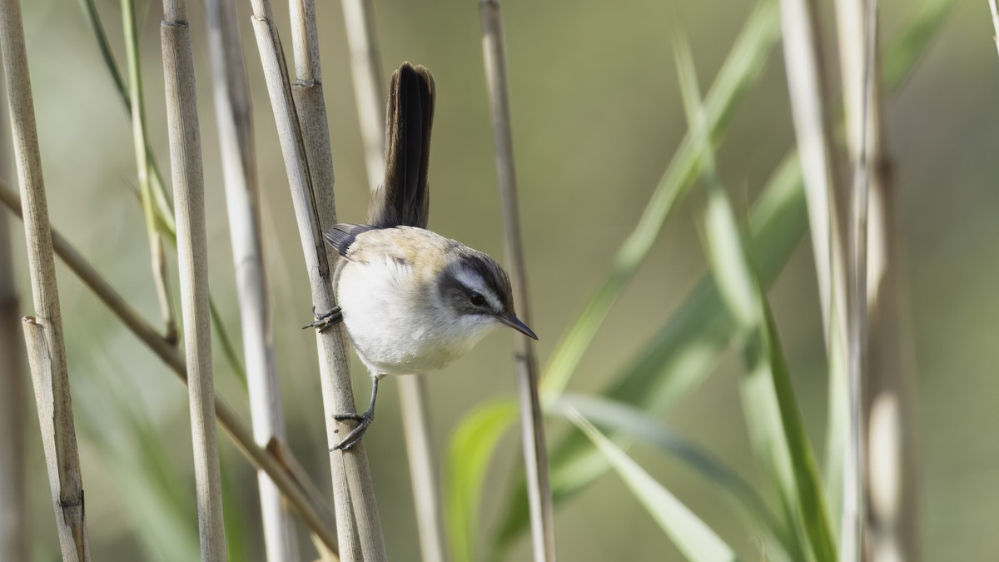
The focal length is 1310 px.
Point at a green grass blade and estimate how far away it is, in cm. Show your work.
Pixel: (676, 345)
Edges: (499, 555), (802, 186)
Span in pixels = √((802 − 499)² + (555 − 186)²) = 477 px
True span ≈ 16.1 cm
Depth = focal length × true span ÷ span in pixels = 1310 × 16.1 ÷ 477 = 44.2 cm
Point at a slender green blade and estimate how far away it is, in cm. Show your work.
Pixel: (760, 348)
Edges: (676, 52), (820, 560)
Span in pixels = √((820 − 676)² + (560 − 52)²) = 528 px
True span ≈ 16.2 cm
Depth = focal length × true span ÷ span in pixels = 1310 × 16.2 ÷ 528 = 40.2 cm
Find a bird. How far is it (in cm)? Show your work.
Pixel: (410, 266)
Edges: (360, 440), (408, 62)
Span in pixels = √((408 − 360)² + (440 − 62)²) = 381 px
True span ≈ 13.2 cm
Depth = focal length × true span ÷ span in pixels = 1310 × 13.2 ÷ 381 = 45.4 cm
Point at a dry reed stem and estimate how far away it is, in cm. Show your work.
Pixel: (57, 444)
Edges: (31, 316), (79, 560)
Span in pixels = √((79 − 31)² + (560 − 316)²) = 249 px
True span ≈ 6.8 cm
Depth = focal length × true span ÷ span in pixels = 1310 × 6.8 ÷ 249 = 35.8 cm
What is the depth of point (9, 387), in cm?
40.5
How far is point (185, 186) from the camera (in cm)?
36.5
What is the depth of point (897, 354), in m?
0.414
